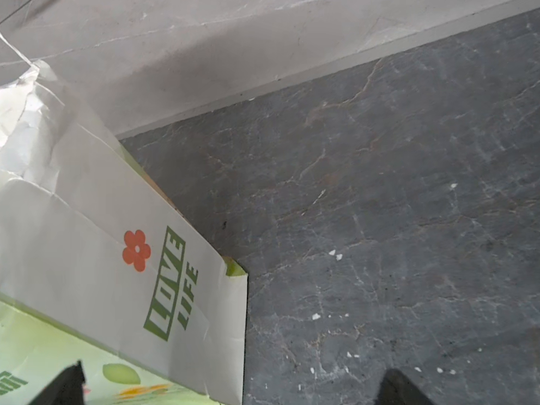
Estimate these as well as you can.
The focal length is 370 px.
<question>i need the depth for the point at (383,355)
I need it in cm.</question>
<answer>Looks like 28.7 centimeters.</answer>
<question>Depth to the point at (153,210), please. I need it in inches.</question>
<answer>Roughly 10.1 inches from the viewpoint.</answer>
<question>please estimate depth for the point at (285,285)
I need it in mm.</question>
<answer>The point at (285,285) sits about 345 millimeters away.</answer>
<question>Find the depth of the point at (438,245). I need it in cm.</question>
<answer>I'd say 30.2 centimeters.</answer>
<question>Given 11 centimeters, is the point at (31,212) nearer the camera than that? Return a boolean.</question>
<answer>False</answer>
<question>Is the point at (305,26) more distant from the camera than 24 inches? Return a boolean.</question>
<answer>False</answer>
